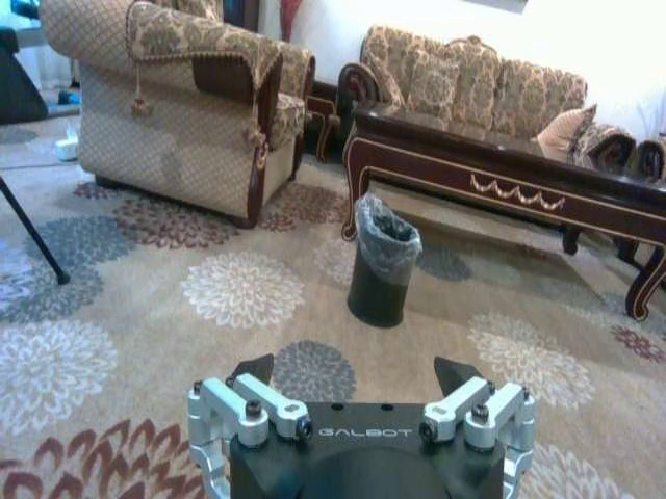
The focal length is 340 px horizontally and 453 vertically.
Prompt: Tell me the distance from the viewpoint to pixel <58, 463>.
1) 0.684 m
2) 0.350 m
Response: 1

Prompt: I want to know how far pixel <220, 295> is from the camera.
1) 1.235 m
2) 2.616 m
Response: 1

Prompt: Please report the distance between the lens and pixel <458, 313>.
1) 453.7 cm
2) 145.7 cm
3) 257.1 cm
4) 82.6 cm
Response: 2

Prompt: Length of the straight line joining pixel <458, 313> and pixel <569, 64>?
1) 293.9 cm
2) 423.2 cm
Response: 1

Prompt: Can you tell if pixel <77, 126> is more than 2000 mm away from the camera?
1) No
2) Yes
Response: 2

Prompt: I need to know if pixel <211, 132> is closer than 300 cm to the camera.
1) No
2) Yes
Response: 2

